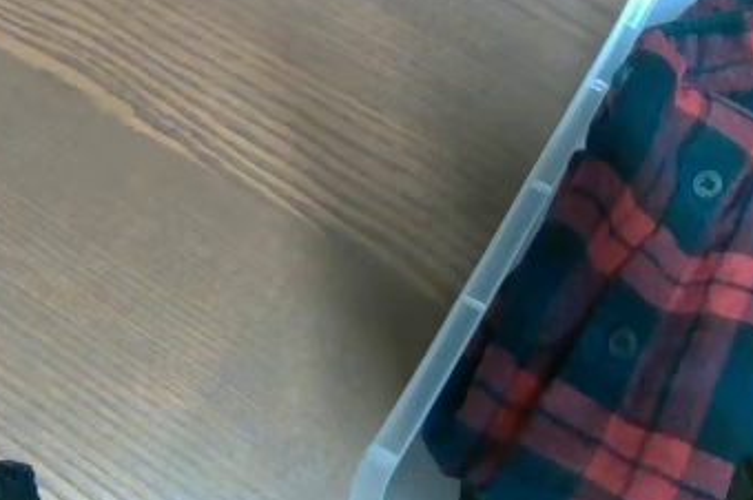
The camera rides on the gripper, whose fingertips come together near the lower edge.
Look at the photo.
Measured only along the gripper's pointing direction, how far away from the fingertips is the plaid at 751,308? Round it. Approx. 15 centimeters
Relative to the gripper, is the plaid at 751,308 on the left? No
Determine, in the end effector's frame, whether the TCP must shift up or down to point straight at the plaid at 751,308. Down
